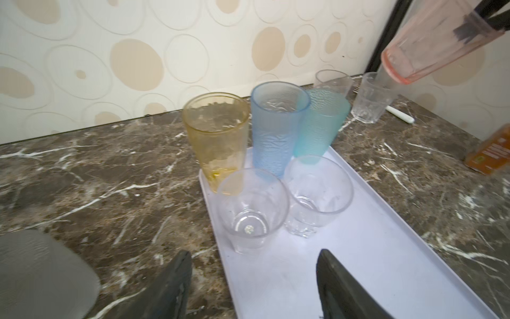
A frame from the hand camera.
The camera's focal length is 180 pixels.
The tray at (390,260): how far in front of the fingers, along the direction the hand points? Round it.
10 cm.
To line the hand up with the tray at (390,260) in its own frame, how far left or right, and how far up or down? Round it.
Right 19 cm / down 14 cm.
